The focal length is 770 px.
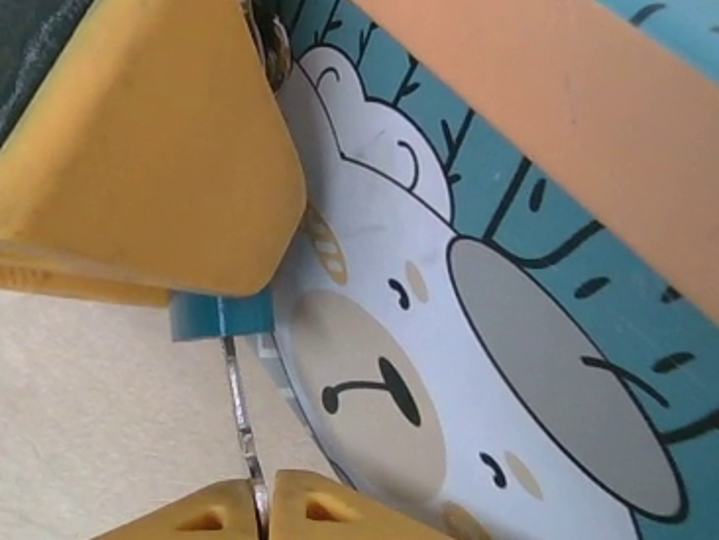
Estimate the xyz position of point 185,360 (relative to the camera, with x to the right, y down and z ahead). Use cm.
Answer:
(-4.1, 2.1, 17.7)

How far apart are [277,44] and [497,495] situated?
5.9 cm

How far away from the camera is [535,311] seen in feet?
0.252

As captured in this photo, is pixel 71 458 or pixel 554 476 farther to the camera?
pixel 71 458

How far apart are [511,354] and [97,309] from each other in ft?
0.433

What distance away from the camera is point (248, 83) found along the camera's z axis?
2.63 inches

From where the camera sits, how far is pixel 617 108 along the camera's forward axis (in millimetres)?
63

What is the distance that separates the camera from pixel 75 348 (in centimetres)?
18.0

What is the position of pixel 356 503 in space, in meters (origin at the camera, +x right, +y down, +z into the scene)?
(-0.001, 0.025, 0.084)

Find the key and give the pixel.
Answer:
[246,431]

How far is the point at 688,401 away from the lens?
6.9 cm

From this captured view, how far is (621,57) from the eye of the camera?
62 millimetres

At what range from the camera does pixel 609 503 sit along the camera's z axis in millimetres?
78

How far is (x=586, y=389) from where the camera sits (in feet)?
0.249

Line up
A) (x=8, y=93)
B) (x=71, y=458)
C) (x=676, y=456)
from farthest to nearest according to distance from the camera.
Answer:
(x=71, y=458) > (x=676, y=456) > (x=8, y=93)

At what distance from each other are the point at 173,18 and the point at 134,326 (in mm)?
136

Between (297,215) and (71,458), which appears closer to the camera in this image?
(297,215)

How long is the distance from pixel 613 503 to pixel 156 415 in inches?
4.61
